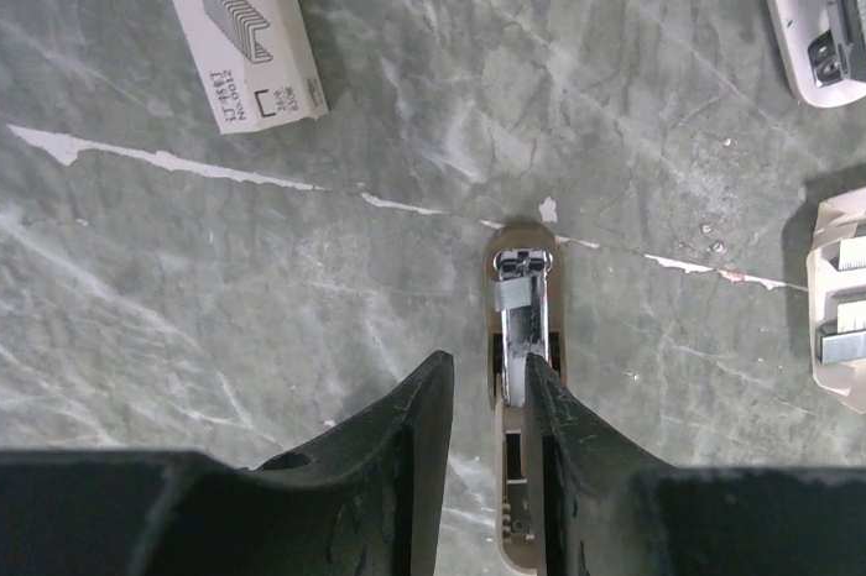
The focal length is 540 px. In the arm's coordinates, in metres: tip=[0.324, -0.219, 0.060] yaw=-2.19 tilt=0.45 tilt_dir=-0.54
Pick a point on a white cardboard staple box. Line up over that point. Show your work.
White cardboard staple box: pixel (246, 33)
Where the gripper would land: (492, 333)
Offset right in the image ~ -0.065 m
Offset up in the image ~ 0.083 m
Image right, in the arm's axes = (cos(yaw), sin(yaw)) = (cos(-2.19), sin(-2.19)) = (-0.580, -0.814)
Image up, in the arm's axes = (-sin(yaw), cos(yaw)) = (0.814, -0.580)
Move = offset right * image right + offset up * image up = -0.065 * (-0.580, -0.814) + 0.083 * (0.814, -0.580) = (0.105, 0.005) m
Goal = tip + move = (0.324, -0.219) + (0.105, 0.005) = (0.429, -0.214) m
Distance to move = sqrt(0.105**2 + 0.005**2) = 0.105 m
Already lined up (within 0.02 m)? 0.105 >= 0.02, so no
